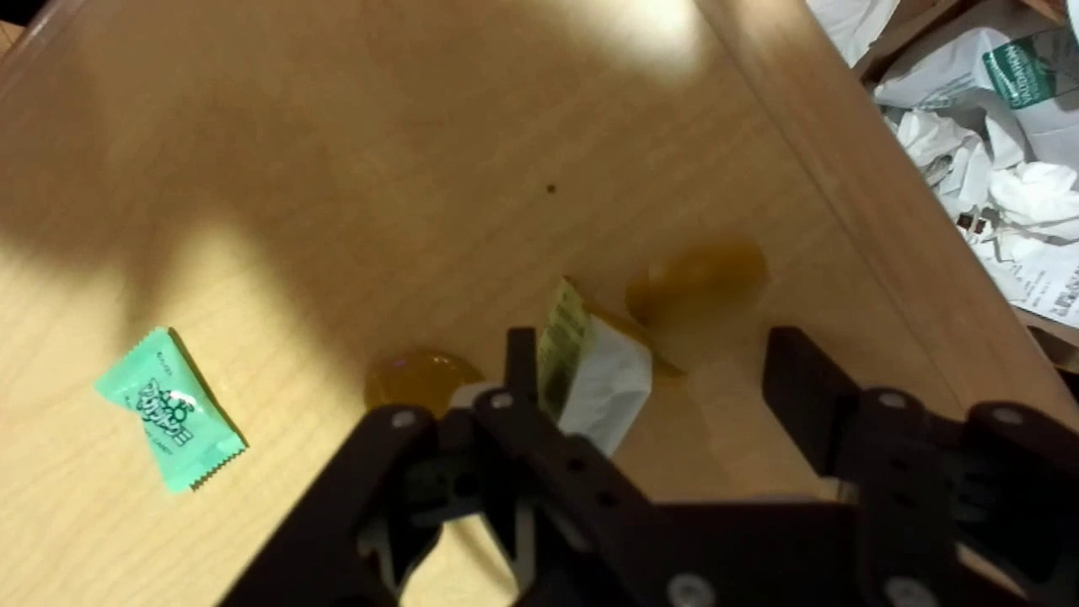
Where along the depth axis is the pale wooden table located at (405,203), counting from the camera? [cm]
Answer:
20.4
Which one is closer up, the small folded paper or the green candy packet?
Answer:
small folded paper
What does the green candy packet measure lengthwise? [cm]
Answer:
5.8
